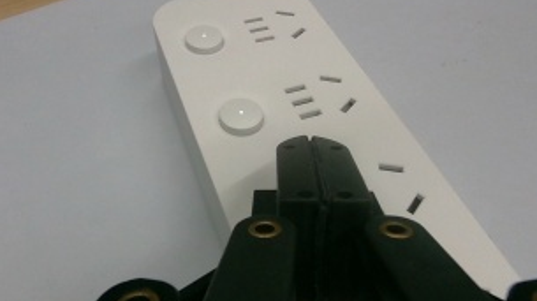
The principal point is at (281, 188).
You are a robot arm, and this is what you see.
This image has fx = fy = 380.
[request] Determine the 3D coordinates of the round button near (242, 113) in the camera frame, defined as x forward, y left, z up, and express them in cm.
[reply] (12.9, 1.3, 2.5)
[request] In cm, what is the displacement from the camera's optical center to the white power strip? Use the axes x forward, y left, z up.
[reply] (14.1, 0.6, 3.9)
